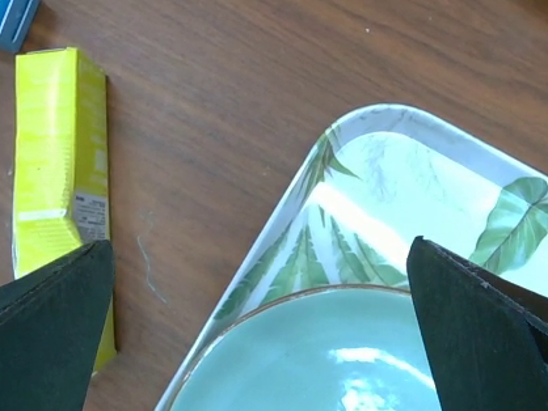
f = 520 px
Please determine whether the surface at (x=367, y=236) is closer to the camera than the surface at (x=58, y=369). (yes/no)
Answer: No.
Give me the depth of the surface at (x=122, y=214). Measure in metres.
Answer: 0.29 m.
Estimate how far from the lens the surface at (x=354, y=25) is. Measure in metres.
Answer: 0.29 m.
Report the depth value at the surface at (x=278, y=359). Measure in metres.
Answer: 0.26 m.
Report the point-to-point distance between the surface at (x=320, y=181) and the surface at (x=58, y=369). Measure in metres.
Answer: 0.19 m.
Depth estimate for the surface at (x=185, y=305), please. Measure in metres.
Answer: 0.28 m.
